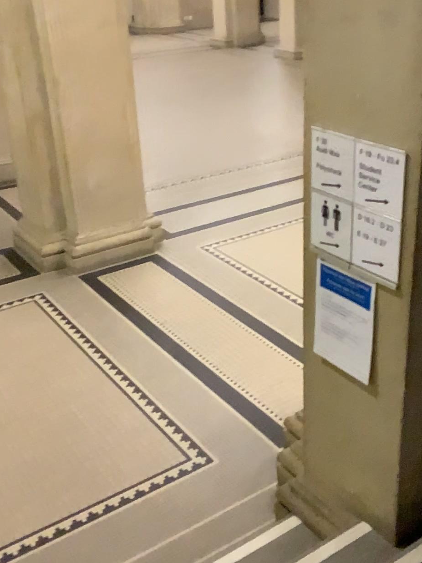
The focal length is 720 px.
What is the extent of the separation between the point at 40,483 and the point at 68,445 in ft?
0.96

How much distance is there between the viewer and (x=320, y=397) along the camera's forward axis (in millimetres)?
2820

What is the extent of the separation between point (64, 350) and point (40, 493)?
4.38 feet

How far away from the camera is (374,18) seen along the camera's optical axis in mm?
2035

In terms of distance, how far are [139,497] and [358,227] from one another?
1854 mm

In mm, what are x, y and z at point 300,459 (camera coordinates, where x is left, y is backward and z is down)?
(-381, -3076, 759)

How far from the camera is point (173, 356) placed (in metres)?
4.57

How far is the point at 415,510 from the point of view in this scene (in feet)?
8.83

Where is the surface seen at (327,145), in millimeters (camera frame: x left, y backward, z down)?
(-387, -2367, -453)

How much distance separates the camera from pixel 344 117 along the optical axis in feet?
7.41

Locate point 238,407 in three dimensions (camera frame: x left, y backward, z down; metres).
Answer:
(-0.16, -4.06, 0.71)

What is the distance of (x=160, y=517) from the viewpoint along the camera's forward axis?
3350 millimetres

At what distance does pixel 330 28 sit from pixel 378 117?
0.32 metres

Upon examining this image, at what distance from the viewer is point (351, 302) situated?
8.15 feet

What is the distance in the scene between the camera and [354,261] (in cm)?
242

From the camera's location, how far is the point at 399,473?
259 centimetres
